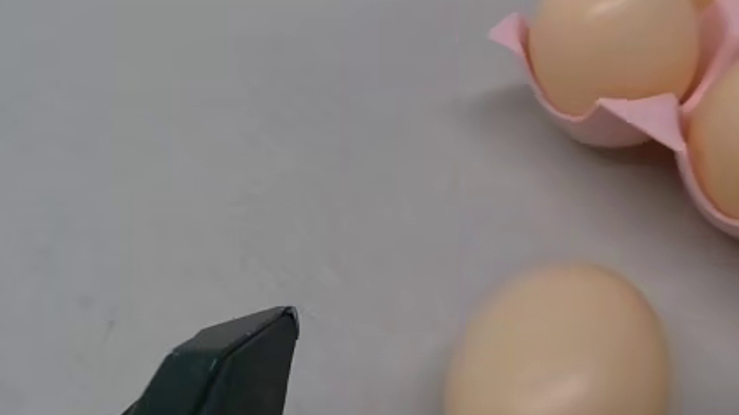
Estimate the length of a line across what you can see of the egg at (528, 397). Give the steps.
Actual size ≈ 3.5 cm
Edges: (445, 397), (668, 397)
Apparent size = 668 - 445 = 223 px
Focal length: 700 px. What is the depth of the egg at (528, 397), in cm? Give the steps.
Depth = focal length × actual size / apparent size = 700 × 3.5 / 223 = 11.0 cm
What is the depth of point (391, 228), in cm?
15.9
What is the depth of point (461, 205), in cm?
16.3
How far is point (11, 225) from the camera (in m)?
0.16
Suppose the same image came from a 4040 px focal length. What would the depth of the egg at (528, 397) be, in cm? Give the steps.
Depth = focal length × actual size / apparent size = 4040 × 3.5 / 223 = 63.4 cm
